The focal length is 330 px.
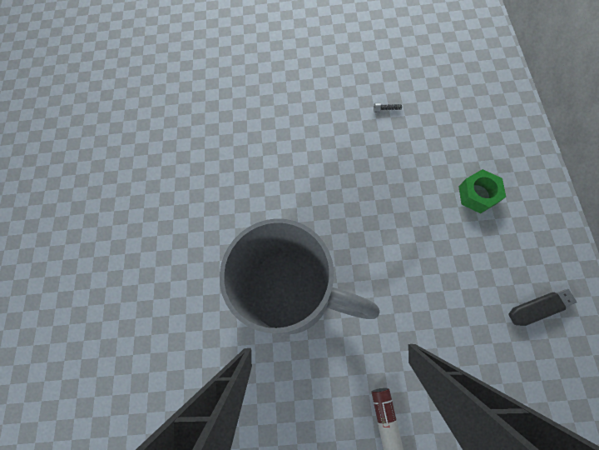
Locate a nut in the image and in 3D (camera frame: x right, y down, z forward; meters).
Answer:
(487, 183), at (0.173, -0.038, 0.308)

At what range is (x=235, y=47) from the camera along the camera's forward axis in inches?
15.22

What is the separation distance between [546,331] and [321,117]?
27.8cm

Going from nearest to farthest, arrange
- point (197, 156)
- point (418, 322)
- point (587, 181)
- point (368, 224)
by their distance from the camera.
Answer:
point (418, 322)
point (368, 224)
point (197, 156)
point (587, 181)

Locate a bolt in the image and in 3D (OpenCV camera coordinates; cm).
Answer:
(387, 107), at (9.0, -12.0, 34.2)

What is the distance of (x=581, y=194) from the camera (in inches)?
24.11

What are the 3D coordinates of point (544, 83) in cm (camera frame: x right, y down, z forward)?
(49.7, -28.6, 67.6)

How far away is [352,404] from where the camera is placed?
0.263 m

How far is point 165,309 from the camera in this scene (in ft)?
0.968

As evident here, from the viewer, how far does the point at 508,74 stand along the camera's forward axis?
354 mm

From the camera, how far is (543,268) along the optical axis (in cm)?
28.8

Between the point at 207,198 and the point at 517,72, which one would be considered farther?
the point at 517,72

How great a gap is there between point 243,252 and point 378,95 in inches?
9.06

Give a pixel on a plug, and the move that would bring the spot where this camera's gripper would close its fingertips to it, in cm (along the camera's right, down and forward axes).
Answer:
[542,307], offset (18.4, 1.9, 14.7)

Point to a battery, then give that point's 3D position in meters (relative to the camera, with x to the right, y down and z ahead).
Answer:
(387, 419), at (0.065, 0.143, 0.246)

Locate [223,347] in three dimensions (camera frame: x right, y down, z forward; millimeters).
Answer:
(-64, 104, 282)

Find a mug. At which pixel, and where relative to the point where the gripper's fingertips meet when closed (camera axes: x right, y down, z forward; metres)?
[284,279], offset (-0.025, 0.001, 0.172)

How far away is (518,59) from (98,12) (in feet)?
1.637

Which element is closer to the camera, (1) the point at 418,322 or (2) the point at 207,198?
(1) the point at 418,322

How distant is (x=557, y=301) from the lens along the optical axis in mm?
270

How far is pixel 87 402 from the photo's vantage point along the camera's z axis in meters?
0.274

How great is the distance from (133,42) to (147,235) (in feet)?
0.811
